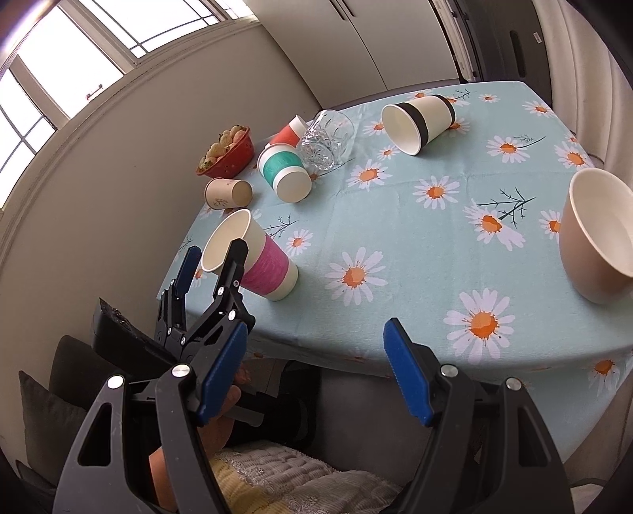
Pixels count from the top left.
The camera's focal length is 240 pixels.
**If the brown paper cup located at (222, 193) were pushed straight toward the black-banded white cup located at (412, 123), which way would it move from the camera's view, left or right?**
Right.

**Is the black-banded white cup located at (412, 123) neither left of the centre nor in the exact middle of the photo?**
Yes.

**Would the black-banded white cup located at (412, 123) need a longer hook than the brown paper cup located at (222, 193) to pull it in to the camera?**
No.

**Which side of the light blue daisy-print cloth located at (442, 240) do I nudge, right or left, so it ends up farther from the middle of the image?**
Left.

